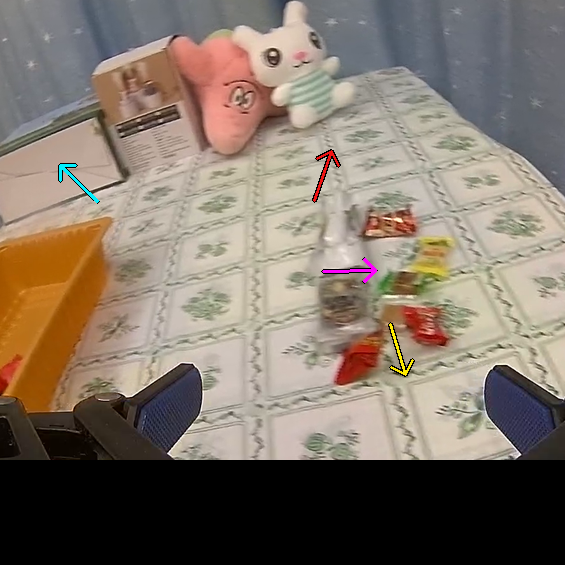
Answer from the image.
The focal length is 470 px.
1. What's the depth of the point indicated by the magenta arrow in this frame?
That's 42 cm.
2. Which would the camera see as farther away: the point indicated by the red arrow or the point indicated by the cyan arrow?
Farther: the point indicated by the cyan arrow
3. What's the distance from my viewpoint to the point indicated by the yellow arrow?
It's 32 cm away.
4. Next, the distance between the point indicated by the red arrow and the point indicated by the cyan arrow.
Somewhere around 45 cm.
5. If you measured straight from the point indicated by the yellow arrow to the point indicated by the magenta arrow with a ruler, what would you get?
Somewhere around 12 cm.
